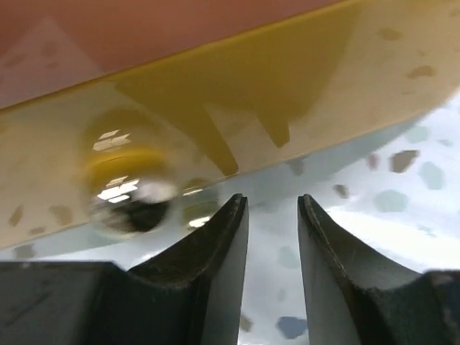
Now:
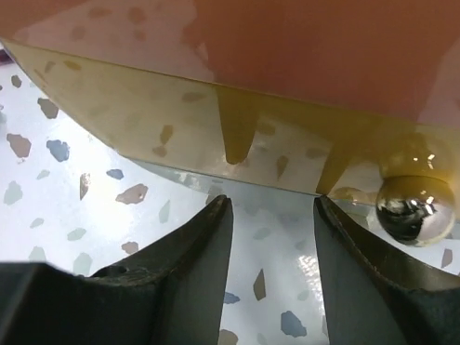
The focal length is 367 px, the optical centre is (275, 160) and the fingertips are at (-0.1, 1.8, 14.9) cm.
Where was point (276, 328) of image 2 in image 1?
[277, 338]
